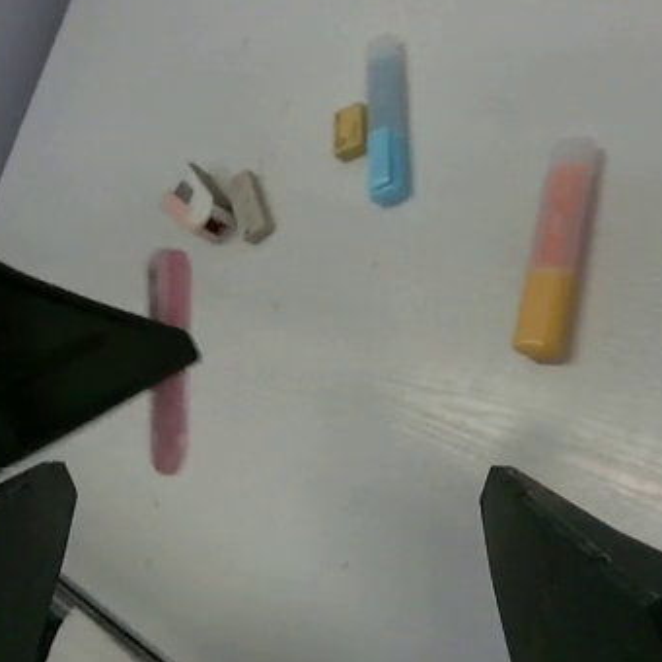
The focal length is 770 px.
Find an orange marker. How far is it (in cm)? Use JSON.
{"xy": [551, 283], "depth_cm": 37.6}
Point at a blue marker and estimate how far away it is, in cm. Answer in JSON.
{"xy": [388, 63], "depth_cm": 48.9}
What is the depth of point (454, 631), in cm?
38.0
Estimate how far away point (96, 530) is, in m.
0.562
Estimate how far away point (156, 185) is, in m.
0.617
